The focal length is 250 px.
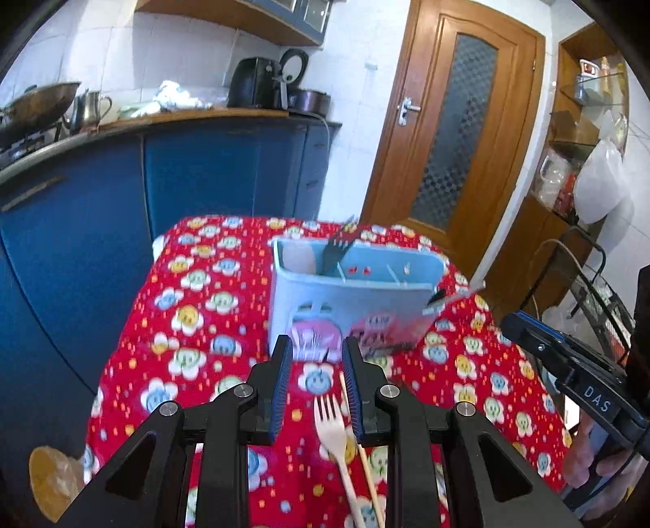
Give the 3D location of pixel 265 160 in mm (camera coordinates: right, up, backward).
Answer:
(-208, 460, -888)

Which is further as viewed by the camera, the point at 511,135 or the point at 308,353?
the point at 511,135

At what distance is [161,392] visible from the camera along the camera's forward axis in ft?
0.614

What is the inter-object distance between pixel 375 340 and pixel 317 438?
4.63 inches

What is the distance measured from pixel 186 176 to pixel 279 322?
0.571 m

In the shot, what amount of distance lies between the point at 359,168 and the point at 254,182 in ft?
2.667

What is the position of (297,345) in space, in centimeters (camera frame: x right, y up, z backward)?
(-2.1, -6.5, -23.9)

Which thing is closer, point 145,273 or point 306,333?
point 306,333

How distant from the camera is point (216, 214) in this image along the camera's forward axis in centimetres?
76.9

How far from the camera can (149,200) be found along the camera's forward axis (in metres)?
0.492

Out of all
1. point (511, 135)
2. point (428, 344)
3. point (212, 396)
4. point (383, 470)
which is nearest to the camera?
point (383, 470)

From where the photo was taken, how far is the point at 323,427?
0.645ft

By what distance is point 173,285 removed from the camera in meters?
0.300

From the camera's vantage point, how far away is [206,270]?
0.339 meters

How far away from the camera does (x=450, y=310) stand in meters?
0.366

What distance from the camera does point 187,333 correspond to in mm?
253

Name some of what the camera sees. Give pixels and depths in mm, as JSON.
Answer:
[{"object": "table", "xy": [134, 325], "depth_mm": 244}]

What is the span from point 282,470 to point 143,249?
612mm
